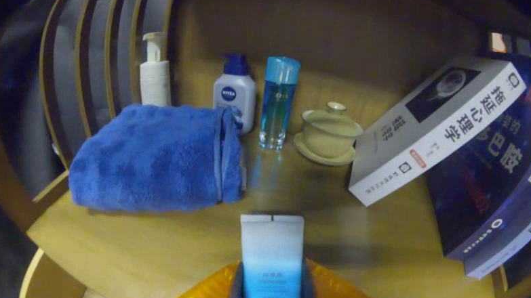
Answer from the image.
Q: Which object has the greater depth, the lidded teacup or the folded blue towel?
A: lidded teacup
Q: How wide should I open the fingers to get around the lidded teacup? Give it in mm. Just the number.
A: 67
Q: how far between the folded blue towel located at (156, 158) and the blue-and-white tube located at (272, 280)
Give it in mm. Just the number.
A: 133
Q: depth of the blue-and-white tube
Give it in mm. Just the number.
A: 118
